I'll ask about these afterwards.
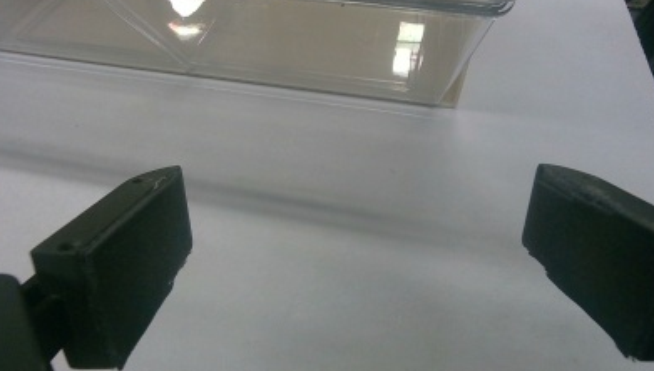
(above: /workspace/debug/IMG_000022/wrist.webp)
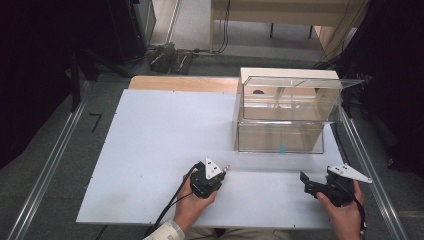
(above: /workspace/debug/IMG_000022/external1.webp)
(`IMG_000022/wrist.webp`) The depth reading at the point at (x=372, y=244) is 6 inches.
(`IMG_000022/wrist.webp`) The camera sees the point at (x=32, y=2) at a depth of 9 inches.
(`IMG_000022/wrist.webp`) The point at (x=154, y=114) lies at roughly 7 inches from the camera.
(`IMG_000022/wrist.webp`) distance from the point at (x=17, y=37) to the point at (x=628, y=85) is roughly 13 inches
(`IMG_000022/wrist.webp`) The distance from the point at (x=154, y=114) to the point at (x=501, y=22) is 8 inches.
